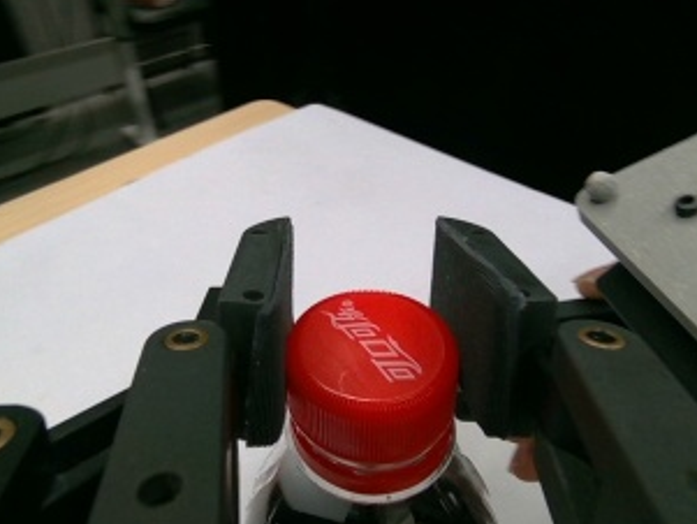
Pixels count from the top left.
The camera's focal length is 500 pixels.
<question>Quick one: depth of pixel 424,446?</question>
<answer>Estimated at 82 mm.</answer>
<question>Quick one: depth of pixel 147,332?</question>
<answer>Estimated at 356 mm.</answer>
<question>Quick one: depth of pixel 607,221?</question>
<answer>Estimated at 102 mm.</answer>
<question>Quick one: depth of pixel 353,105?</question>
<answer>Estimated at 1247 mm.</answer>
<question>Quick one: depth of pixel 475,453?</question>
<answer>Estimated at 296 mm.</answer>
<question>Quick one: depth of pixel 163,82?</question>
<answer>Estimated at 2168 mm.</answer>
<question>Estimate how far from the lens pixel 505,444 is.</question>
<answer>That's 301 mm.</answer>
